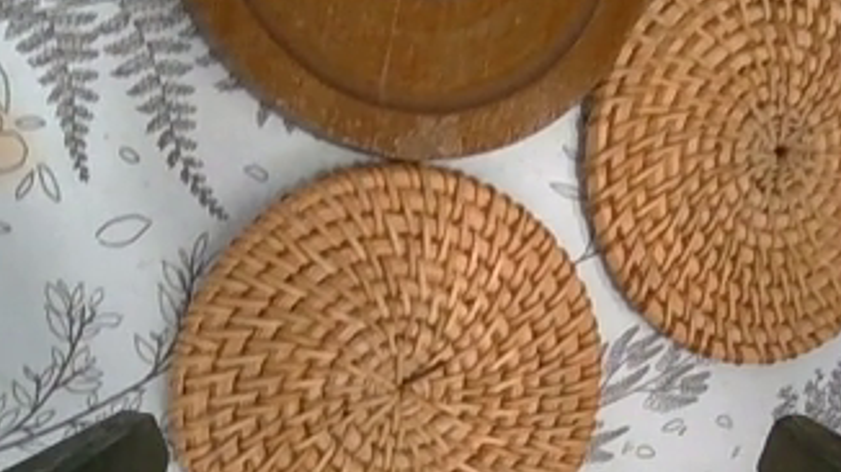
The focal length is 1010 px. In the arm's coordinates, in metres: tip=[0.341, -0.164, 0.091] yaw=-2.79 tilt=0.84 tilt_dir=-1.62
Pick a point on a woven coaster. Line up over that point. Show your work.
Woven coaster: pixel (388, 354)
Where the gripper would land: (327, 353)
Gap right in the image: about 0.014 m
Gap up in the image: about -0.001 m
Image right, in the arm's axes = (cos(yaw), sin(yaw)) = (cos(-2.79), sin(-2.79)) = (-0.939, -0.344)
Image up, in the arm's axes = (-sin(yaw), cos(yaw)) = (0.344, -0.939)
Move = gap right * image right + gap up * image up = 0.014 * (-0.939, -0.344) + (-0.001) * (0.344, -0.939) = (-0.013, -0.004) m
Target = tip + move = (0.341, -0.164) + (-0.013, -0.004) = (0.328, -0.168) m
Distance to move = sqrt((-0.013)^2 + (-0.004)^2) = 0.014 m
Lined up before moving (within 0.02 m)? 0.014 < 0.02, so yes
